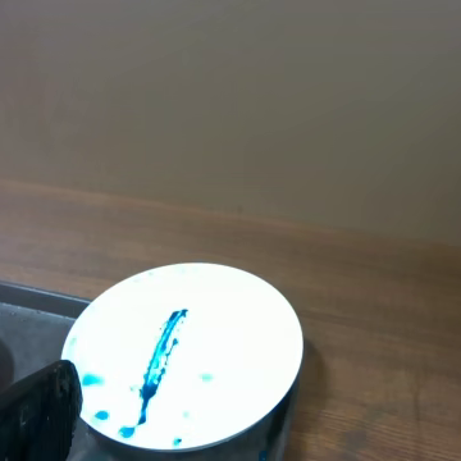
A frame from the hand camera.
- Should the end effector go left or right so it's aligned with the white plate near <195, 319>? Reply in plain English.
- For the white plate near <195, 319>, it's left.
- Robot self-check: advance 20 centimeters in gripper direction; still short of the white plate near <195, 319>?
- Yep
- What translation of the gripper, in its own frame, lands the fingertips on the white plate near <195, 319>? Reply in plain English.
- Move the gripper 7.9 centimeters left, 16.0 centimeters down and 23.6 centimeters forward.
